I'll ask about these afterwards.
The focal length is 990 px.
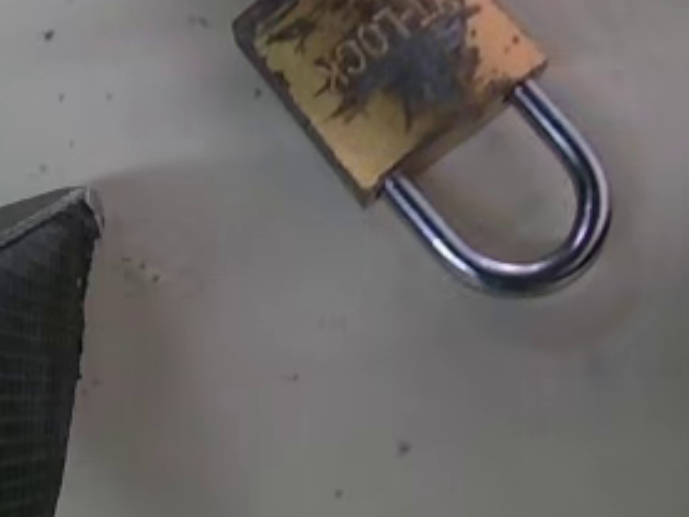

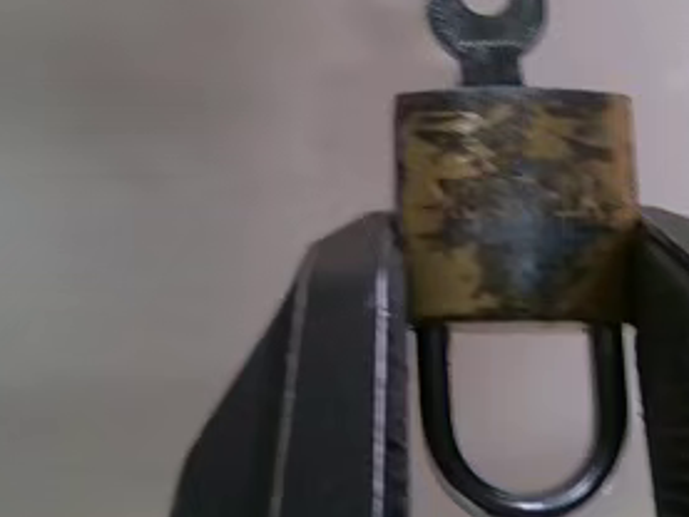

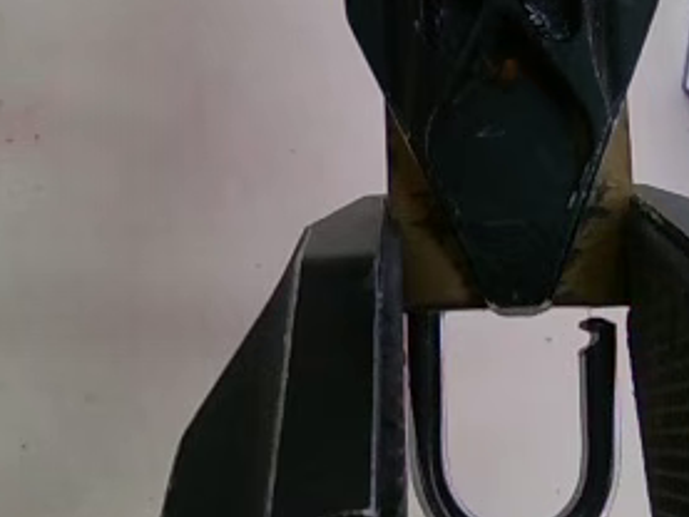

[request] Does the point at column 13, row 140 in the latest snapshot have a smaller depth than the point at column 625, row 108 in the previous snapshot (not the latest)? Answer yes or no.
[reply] no
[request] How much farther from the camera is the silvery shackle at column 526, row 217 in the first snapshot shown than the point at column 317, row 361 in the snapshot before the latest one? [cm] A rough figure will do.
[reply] 3 centimetres
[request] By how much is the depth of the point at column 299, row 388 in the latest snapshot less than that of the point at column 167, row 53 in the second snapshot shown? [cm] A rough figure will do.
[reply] 4 centimetres
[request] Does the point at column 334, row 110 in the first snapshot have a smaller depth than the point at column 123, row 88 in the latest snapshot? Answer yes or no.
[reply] yes
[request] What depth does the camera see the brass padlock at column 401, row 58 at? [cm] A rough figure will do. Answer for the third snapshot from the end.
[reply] approx. 10 centimetres
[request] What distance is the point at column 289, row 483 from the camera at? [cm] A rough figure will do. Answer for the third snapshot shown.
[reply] approx. 6 centimetres
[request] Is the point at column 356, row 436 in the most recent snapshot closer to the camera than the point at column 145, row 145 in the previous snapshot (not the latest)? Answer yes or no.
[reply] yes
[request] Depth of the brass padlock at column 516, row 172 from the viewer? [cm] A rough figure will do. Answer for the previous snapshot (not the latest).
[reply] approx. 9 centimetres
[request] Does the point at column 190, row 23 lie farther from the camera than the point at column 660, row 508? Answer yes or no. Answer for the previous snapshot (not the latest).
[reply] yes
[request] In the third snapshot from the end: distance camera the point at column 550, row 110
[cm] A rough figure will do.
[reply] approx. 10 centimetres
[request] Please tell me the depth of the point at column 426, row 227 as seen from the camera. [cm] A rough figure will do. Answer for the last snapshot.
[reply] approx. 9 centimetres
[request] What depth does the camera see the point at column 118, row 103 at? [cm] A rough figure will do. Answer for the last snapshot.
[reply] approx. 19 centimetres
